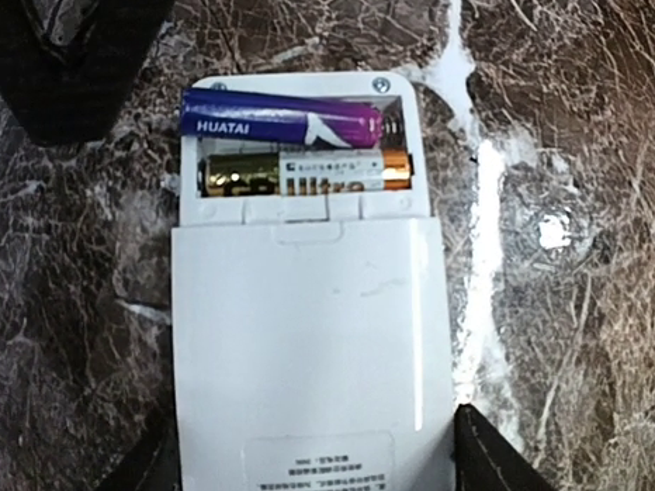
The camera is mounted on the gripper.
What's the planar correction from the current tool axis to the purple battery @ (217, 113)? 2.2 cm left / 5.9 cm up
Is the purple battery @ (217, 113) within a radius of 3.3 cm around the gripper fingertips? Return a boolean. false
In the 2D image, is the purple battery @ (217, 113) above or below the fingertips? above
